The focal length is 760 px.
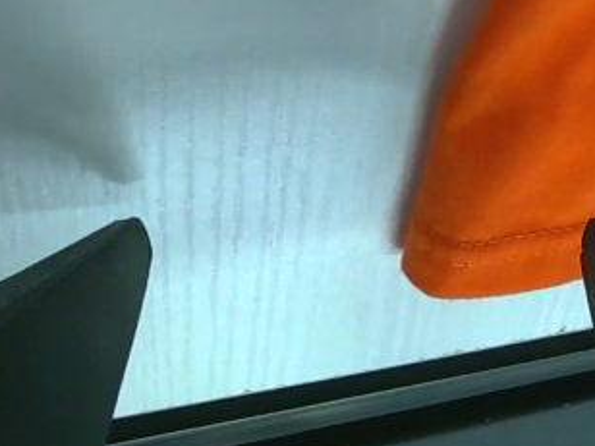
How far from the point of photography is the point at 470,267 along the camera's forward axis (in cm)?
17.9

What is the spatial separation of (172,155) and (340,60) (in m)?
0.038

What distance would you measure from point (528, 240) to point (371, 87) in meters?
0.061

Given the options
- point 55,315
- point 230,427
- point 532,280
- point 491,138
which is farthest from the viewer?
point 230,427

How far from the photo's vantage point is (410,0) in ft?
0.464

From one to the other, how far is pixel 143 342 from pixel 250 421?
0.172 feet

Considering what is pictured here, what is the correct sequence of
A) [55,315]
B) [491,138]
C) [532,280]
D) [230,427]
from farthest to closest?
[230,427] → [532,280] → [491,138] → [55,315]

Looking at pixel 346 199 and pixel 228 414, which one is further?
pixel 228 414

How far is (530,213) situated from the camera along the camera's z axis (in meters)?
0.179

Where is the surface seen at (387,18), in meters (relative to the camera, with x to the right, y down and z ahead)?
(0.017, -0.039, 0.143)

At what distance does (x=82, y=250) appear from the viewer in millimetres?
129

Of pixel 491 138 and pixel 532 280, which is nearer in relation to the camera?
pixel 491 138

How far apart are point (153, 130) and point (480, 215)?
0.076m

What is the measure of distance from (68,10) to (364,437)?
166 mm

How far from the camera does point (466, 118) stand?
16.1cm

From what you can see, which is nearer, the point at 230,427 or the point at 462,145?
the point at 462,145

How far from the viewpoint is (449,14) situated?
0.146 meters

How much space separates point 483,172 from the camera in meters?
0.167

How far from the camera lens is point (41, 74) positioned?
0.134 m

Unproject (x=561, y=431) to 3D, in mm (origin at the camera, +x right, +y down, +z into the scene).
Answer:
(94, 75, 273)

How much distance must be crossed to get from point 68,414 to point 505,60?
0.340ft

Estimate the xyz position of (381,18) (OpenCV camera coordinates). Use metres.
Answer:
(0.016, -0.039, 0.142)

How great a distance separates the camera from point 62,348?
11.4cm
